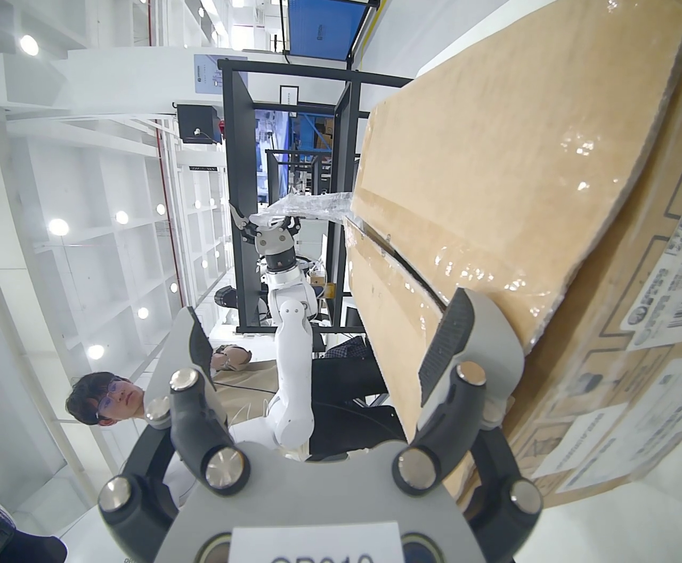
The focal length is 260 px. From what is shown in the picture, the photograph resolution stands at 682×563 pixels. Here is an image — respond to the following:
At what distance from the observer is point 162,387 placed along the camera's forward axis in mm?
80

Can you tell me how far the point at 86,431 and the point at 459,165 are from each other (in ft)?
16.209

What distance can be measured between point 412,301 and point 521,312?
84 mm

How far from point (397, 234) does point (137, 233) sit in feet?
18.014

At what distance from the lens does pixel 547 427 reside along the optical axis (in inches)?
3.78

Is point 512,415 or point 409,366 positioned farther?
point 409,366

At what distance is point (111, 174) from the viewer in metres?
3.818

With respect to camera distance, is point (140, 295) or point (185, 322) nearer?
point (185, 322)

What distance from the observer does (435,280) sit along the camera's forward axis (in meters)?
0.135

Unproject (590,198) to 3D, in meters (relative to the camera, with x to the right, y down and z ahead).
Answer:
(0.073, -0.023, 0.065)

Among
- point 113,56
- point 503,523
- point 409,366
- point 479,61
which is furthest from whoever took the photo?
point 113,56

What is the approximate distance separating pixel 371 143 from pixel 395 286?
0.599 ft

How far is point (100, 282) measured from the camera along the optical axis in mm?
3798

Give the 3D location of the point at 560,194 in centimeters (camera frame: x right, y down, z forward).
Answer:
(7.2, -2.7, 7.5)

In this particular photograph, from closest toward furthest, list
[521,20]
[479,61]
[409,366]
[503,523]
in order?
[503,523]
[521,20]
[479,61]
[409,366]

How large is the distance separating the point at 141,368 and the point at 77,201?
2814 millimetres

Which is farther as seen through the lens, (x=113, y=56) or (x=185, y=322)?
(x=113, y=56)

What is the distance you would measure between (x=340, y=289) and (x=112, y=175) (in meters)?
4.804

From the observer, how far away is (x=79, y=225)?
342.3 cm

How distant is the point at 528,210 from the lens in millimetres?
83

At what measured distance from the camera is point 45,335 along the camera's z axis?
2.831 metres

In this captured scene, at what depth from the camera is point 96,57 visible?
2727mm

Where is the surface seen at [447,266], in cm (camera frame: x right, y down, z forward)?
(5.8, -0.7, 12.6)
